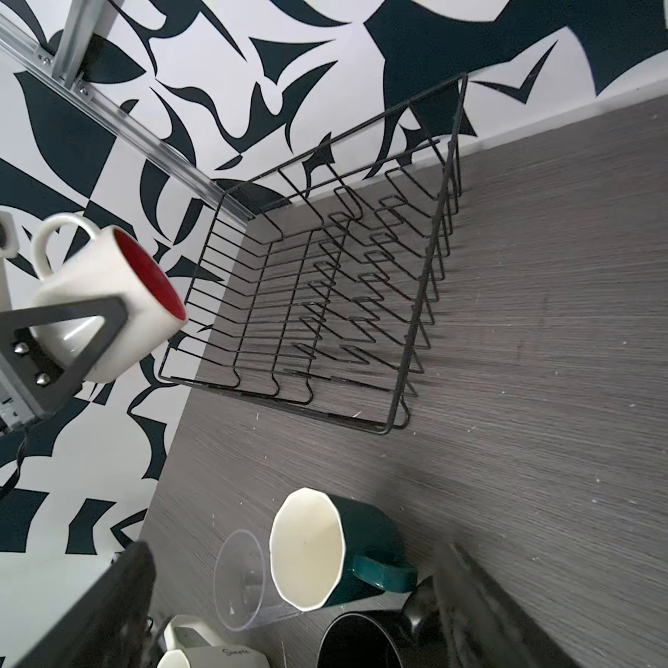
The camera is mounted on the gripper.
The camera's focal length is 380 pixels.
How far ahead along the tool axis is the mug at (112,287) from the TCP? 7.1 inches.
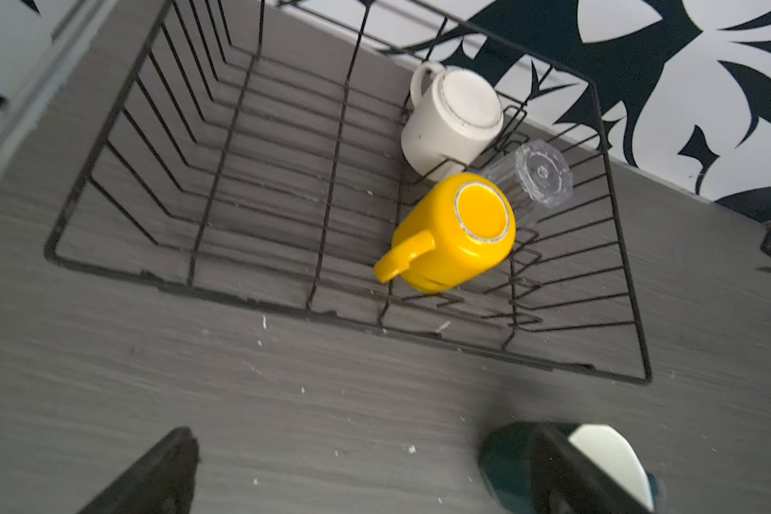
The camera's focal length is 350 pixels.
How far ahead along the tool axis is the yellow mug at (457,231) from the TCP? 7.1 inches.
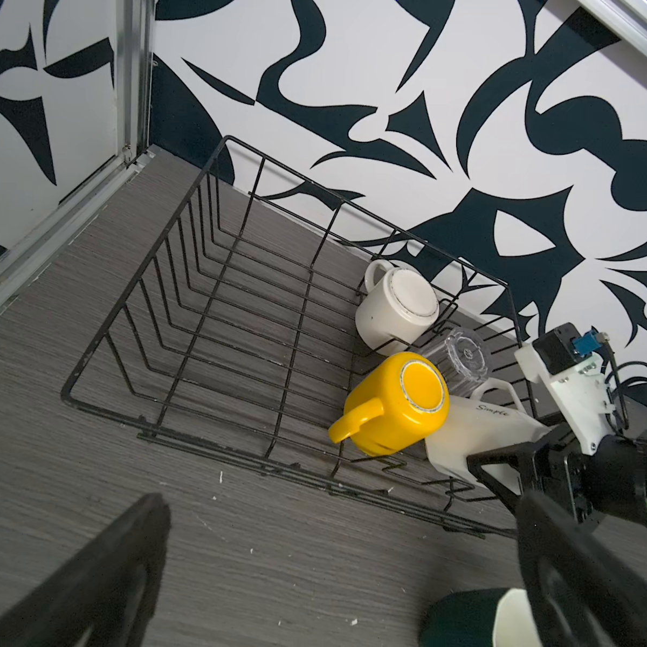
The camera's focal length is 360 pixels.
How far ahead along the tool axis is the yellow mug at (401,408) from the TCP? 7.6 inches.
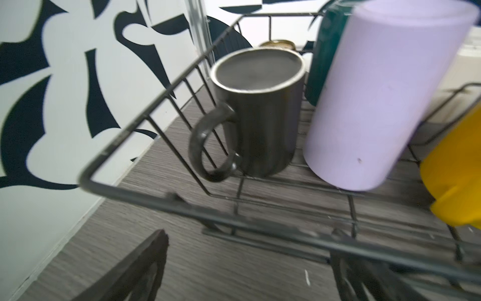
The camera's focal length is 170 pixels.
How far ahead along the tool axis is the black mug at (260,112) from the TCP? 2.2 inches.
